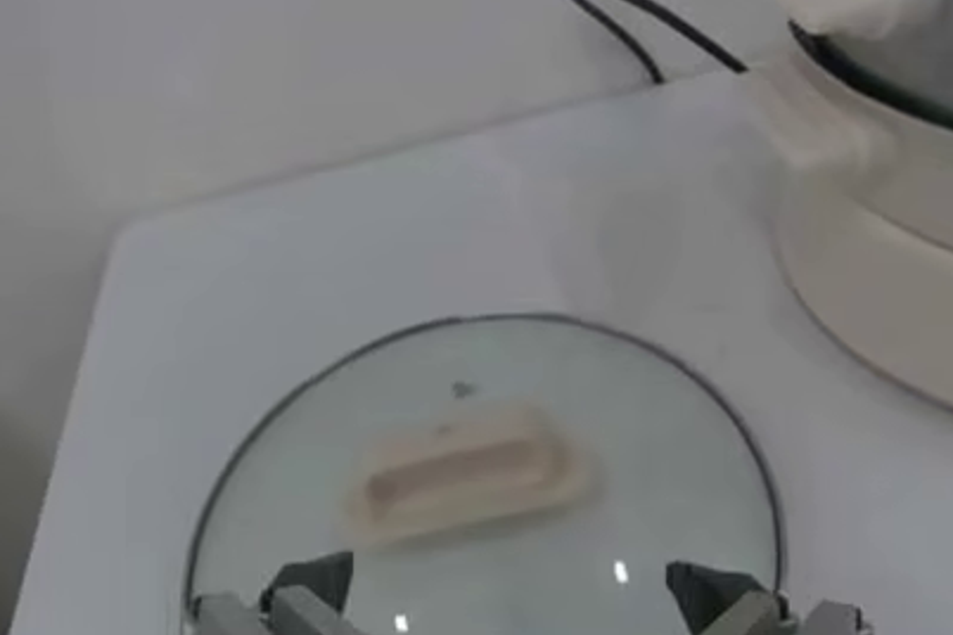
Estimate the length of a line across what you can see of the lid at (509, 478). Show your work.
Actual span ≈ 27.2 cm
Opposite edges: (221, 478), (769, 478)
Span in pixels = 769 − 221 = 548 px
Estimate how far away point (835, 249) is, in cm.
37.0
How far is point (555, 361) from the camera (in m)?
0.424
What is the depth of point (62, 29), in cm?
51.2
